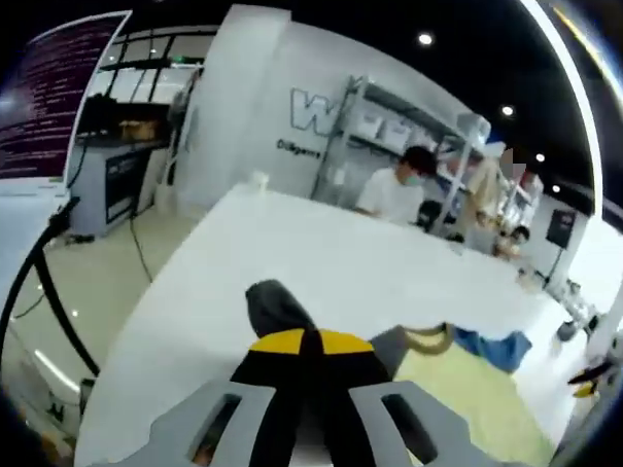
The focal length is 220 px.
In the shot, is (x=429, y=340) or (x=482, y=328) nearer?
(x=429, y=340)

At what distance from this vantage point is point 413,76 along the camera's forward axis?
7.080 feet

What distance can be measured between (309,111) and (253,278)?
7.924 ft

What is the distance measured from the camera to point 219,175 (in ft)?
7.17

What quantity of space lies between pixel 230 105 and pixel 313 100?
37.37 inches

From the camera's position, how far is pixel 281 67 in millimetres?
1973

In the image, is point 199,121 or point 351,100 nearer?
point 199,121

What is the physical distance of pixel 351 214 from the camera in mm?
952

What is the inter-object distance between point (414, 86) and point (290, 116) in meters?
1.74

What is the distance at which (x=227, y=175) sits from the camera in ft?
7.21

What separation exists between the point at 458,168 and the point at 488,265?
1.70 metres

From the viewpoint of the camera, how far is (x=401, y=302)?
421mm

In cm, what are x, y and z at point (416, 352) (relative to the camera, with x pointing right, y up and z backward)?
(16.9, -19.2, -28.7)

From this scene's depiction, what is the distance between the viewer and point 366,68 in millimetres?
2090

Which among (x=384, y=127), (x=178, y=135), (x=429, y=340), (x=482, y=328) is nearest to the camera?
(x=429, y=340)

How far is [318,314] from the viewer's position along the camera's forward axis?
32.8cm

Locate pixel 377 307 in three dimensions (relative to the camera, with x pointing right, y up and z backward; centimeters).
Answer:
(12.5, -13.9, -38.7)

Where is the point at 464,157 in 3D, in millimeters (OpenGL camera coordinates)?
(1873, 923, -2085)

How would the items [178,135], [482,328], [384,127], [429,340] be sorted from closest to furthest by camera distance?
[429,340] < [482,328] < [178,135] < [384,127]

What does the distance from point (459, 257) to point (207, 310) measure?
1094mm

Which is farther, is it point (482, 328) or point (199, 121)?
point (199, 121)

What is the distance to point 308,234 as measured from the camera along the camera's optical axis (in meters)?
0.61

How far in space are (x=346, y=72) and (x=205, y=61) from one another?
1.64m
